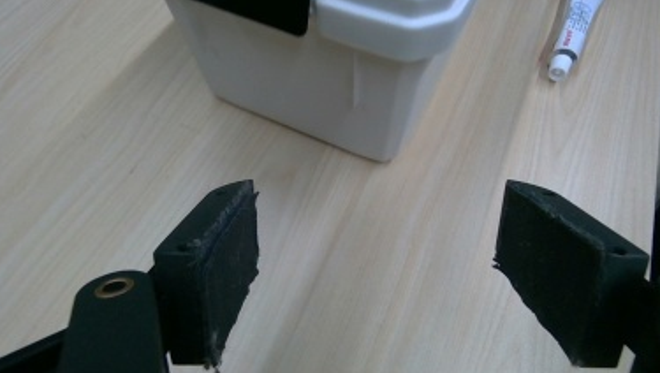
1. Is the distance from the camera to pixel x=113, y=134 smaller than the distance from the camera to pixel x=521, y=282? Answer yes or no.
No
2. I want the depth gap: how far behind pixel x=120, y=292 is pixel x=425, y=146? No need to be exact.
Around 211 millimeters, I think.
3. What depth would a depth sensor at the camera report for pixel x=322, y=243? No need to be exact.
Its depth is about 248 millimeters.
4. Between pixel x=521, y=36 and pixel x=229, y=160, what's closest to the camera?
Looks like pixel x=229, y=160.
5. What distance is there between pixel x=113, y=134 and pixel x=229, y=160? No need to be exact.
About 95 millimeters.
